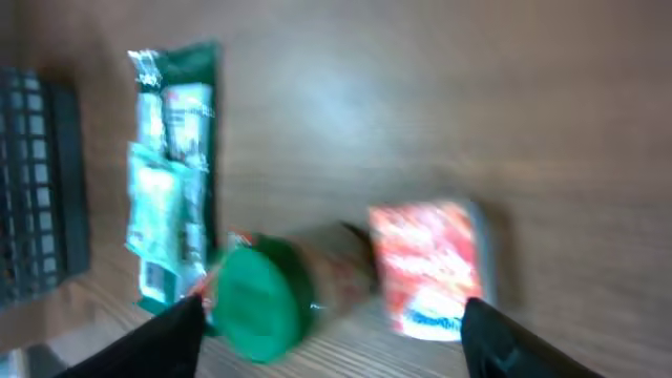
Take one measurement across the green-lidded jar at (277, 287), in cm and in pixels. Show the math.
True size ≈ 10.5 cm
Edges: (218, 327), (359, 233)
Size in pixels = √((359 - 218)² + (327 - 233)²) = 169 px
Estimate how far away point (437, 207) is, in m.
0.175
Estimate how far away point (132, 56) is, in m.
0.386
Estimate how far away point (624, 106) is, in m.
0.148
